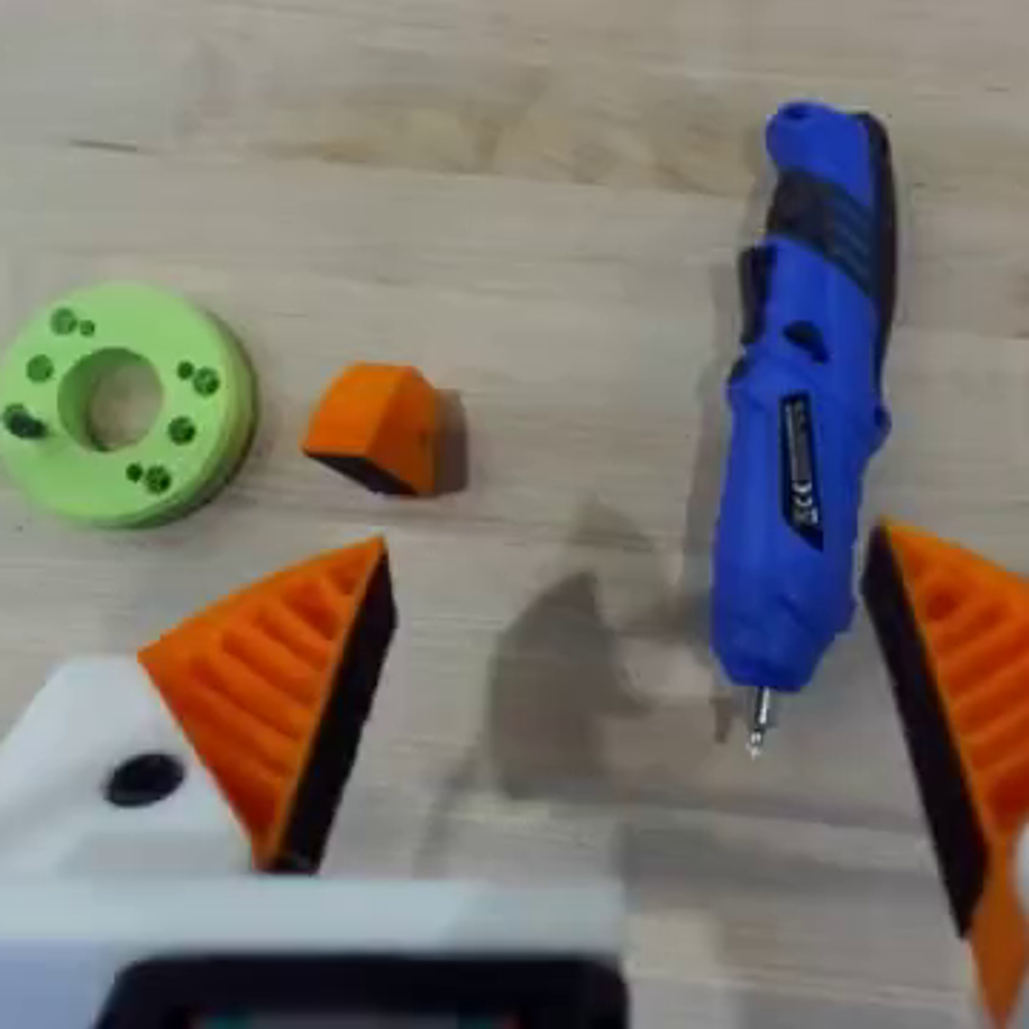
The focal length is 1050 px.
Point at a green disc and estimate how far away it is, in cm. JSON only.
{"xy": [141, 484], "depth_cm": 36.9}
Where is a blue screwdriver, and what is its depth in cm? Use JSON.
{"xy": [818, 272], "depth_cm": 35.5}
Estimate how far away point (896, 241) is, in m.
0.369
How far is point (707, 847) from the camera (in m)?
0.366
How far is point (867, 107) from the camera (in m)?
0.404
